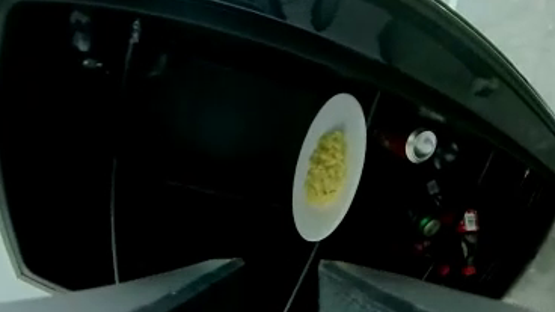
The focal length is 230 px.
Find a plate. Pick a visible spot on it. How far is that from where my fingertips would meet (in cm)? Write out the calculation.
Where the fingertips would meet: pixel (267, 260), depth ≈ 10.7 cm
Plate: pixel (341, 112), depth ≈ 21.9 cm
Ahead = object depth − fingertip depth = 21.9 − 10.7 = 11.2 cm
Right of the fingertips ≈ 6.6 cm
Down from the fingertips ≈ -9.4 cm
Straight-line distance = √(ahead² + right² + down²) = √(11.2² + 6.6² + (-9.4)²) = 16.0 cm
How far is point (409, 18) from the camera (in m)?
0.106
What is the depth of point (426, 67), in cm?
12.7
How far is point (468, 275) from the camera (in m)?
0.343
